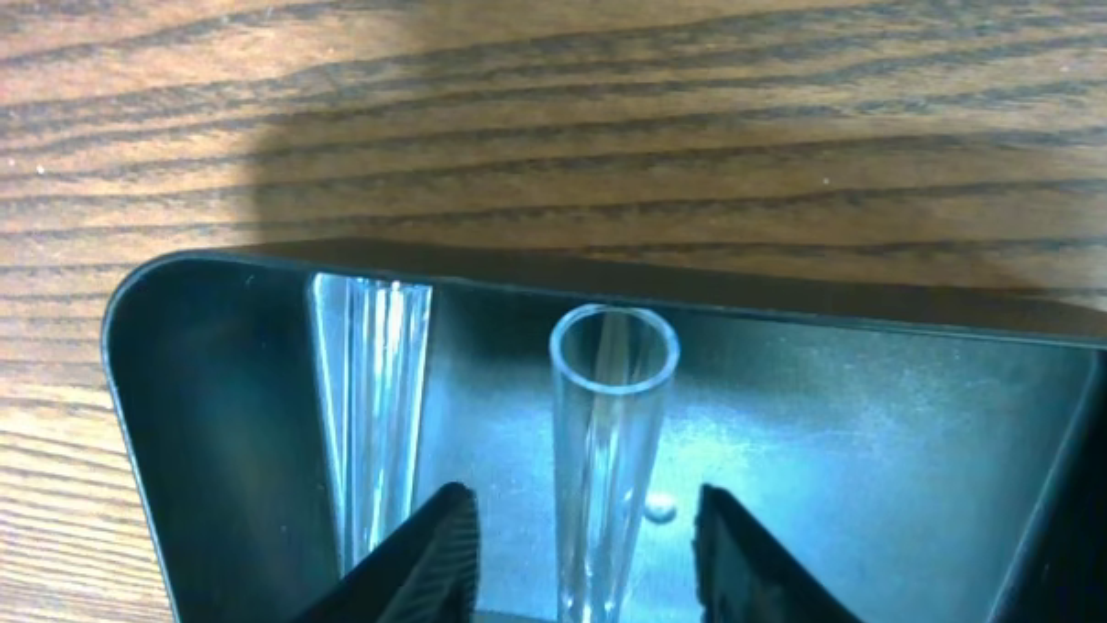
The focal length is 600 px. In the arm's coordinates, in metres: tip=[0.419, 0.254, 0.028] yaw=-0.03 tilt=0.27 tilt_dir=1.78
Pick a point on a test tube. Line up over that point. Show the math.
Test tube: at (614, 413)
Spot straight below the gripper: (611, 413)
Offset right in the picture ≈ 0.001 m
Offset up in the picture ≈ 0.000 m
Picture right, in the arm's axes = (cos(yaw), sin(yaw)) = (cos(-0.03), sin(-0.03)) = (1.000, -0.030)
Picture up, in the arm's axes = (-sin(yaw), cos(yaw)) = (0.030, 1.000)
Move = offset right · picture right + offset up · picture up = 0.001 · (1.000, -0.030) + 0.000 · (0.030, 1.000) = (0.001, 0.000) m
Target = tip + move = (0.419, 0.254) + (0.001, 0.000) = (0.420, 0.254) m
Distance to move = √(0.001² + 0.000²) = 0.001 m
Lined up before moving (within 0.02 m)? 0.001 < 0.02, so yes
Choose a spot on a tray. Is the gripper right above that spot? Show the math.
Tray: at (186, 422)
Spot straight below the gripper: (611, 413)
Offset right in the picture ≈ -0.075 m
Offset up in the picture ≈ 0.012 m
Picture right, in the arm's axes = (cos(yaw), sin(yaw)) = (cos(-0.03), sin(-0.03)) = (1.000, -0.030)
Picture up, in the arm's axes = (-sin(yaw), cos(yaw)) = (0.030, 1.000)
Move = offset right · picture right + offset up · picture up = -0.075 · (1.000, -0.030) + 0.012 · (0.030, 1.000) = (-0.075, 0.014) m
Target = tip + move = (0.419, 0.254) + (-0.075, 0.014) = (0.344, 0.268) m
Distance to move = √((-0.075)² + 0.014²) = 0.076 m
Lined up (within 0.02 m)? 0.076 ≥ 0.02, so no
